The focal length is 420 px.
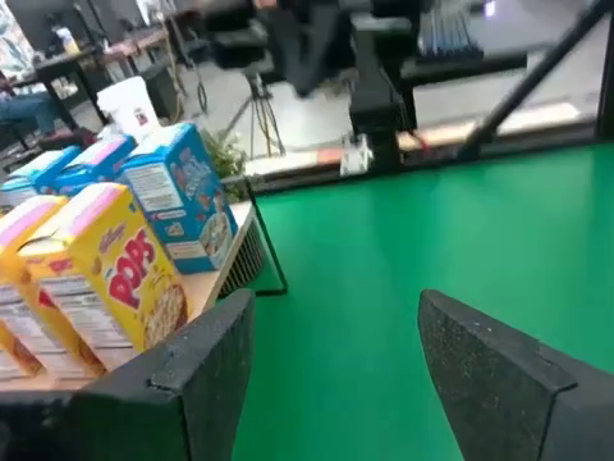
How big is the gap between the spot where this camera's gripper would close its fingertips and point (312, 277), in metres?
0.468

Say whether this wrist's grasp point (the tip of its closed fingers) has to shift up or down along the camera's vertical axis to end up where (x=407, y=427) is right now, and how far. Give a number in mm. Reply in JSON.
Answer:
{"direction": "down", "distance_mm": 158}

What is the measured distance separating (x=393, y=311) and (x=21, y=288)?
0.371 meters

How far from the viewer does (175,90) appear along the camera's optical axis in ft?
14.902

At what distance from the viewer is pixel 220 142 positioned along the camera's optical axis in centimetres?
53.7

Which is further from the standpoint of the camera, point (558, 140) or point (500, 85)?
point (500, 85)

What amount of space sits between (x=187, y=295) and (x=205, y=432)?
312mm

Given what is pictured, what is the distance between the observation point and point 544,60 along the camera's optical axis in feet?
2.052

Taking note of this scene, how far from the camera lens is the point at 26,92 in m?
4.113

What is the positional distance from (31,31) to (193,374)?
477.6cm

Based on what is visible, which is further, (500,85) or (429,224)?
(500,85)

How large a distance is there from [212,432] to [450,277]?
481mm

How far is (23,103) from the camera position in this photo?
4.069 metres

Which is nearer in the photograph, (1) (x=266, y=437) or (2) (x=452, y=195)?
(1) (x=266, y=437)

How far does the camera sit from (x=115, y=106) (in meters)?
3.828

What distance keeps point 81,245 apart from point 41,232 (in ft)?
0.084

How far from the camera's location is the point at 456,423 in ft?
0.285

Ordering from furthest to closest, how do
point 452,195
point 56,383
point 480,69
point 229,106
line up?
point 229,106 → point 480,69 → point 452,195 → point 56,383

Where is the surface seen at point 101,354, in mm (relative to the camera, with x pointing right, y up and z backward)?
(-146, -88, -290)

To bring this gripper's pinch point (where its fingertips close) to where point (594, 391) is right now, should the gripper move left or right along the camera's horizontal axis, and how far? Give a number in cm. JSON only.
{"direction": "right", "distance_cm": 3.2}

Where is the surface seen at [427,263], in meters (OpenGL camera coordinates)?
(0.157, -0.043, -0.542)

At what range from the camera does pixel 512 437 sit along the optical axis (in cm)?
6.8

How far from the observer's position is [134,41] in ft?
15.409

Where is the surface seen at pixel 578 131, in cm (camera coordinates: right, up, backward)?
(45.4, 16.6, -69.6)

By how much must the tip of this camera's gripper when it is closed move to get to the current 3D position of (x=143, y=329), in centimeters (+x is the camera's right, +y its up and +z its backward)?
(-12.3, -4.9, -17.8)

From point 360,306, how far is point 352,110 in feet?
1.085

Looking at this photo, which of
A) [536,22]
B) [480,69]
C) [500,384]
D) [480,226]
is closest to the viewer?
[500,384]
